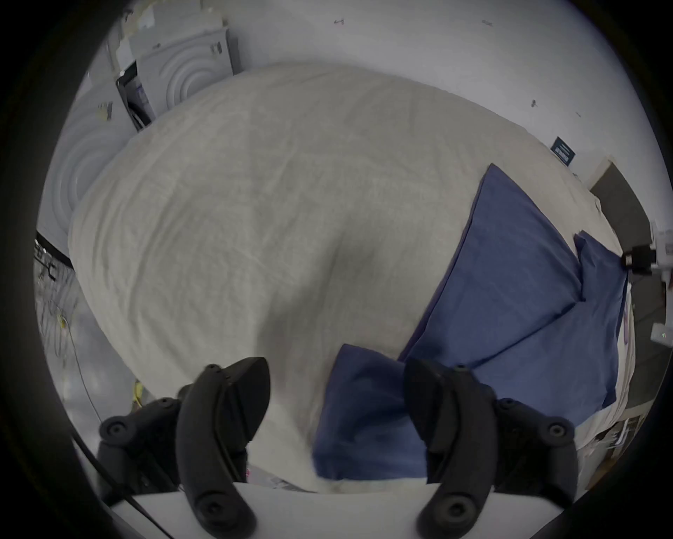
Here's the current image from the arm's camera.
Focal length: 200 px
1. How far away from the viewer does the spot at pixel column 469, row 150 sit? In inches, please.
10 inches
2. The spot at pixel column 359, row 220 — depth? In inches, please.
7 inches
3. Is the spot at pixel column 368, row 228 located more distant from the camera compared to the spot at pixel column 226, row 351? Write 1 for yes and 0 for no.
1
